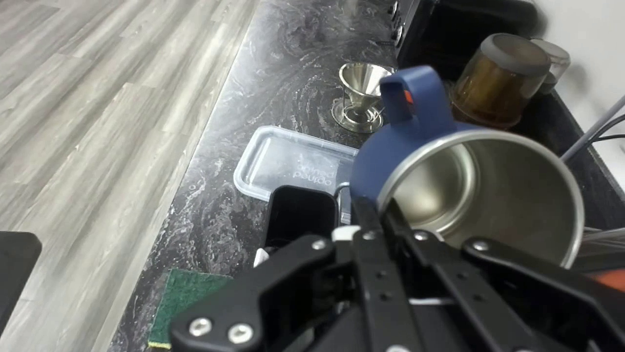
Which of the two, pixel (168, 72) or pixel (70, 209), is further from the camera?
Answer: pixel (168, 72)
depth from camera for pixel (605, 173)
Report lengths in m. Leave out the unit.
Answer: 0.52
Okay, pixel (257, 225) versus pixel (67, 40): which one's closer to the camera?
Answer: pixel (257, 225)
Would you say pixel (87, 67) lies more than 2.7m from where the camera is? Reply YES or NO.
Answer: NO
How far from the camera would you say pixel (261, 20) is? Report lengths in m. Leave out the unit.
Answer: 0.87
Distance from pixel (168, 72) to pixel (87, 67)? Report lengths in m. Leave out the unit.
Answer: 0.44
